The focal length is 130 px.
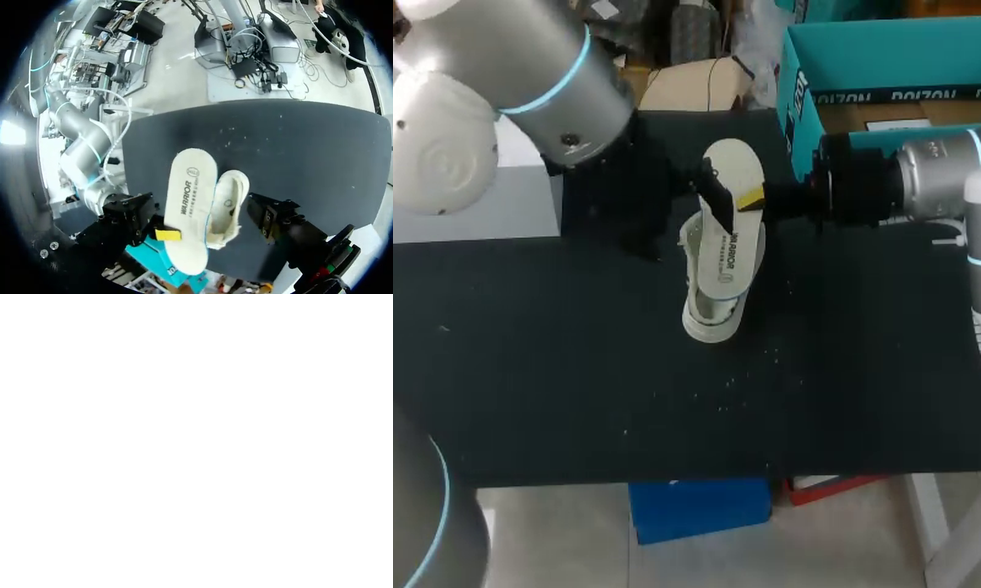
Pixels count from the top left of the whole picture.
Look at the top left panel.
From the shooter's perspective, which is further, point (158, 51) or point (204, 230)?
point (158, 51)

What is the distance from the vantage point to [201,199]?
15.6cm

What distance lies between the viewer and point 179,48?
121.7 centimetres

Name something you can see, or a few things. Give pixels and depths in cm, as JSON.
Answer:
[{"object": "insole", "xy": [187, 209], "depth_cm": 16.5}, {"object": "shoe", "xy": [228, 205], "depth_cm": 32.8}]

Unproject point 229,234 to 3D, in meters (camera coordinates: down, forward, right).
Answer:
(0.190, 0.245, 0.066)

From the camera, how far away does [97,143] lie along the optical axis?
250 millimetres

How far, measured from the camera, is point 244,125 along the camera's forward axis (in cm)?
29.7

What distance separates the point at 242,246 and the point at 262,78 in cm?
100.5

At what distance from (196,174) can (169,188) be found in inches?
1.88

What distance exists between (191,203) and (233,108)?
24.6 cm

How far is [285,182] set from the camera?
0.258m

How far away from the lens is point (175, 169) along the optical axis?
6.70 inches

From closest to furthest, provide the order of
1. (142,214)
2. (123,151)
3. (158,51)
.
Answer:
(142,214), (123,151), (158,51)

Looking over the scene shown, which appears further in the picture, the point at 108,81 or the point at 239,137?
the point at 108,81

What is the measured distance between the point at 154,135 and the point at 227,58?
2.727ft

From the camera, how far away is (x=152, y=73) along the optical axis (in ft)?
4.774

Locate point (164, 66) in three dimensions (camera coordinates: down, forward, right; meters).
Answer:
(-1.074, 1.343, -0.448)

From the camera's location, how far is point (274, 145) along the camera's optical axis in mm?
267
